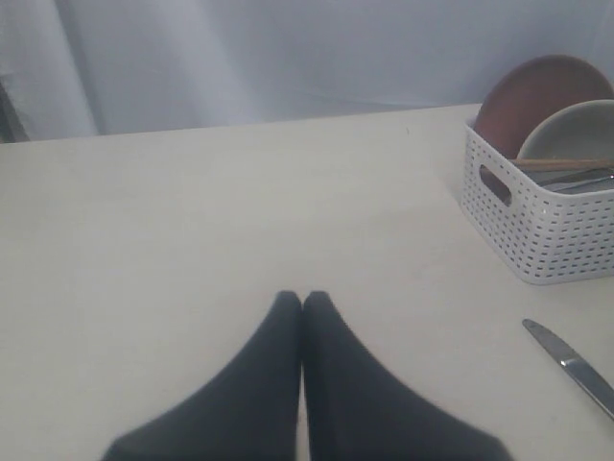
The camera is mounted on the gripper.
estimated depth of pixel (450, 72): 27.6 inches
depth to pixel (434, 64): 27.3 inches
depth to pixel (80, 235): 18.7 inches
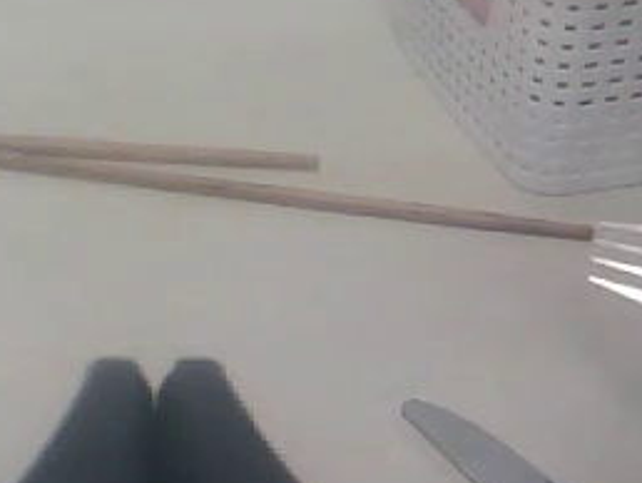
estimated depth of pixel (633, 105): 18.1 inches
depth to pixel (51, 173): 18.4 inches
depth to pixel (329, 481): 13.9 inches
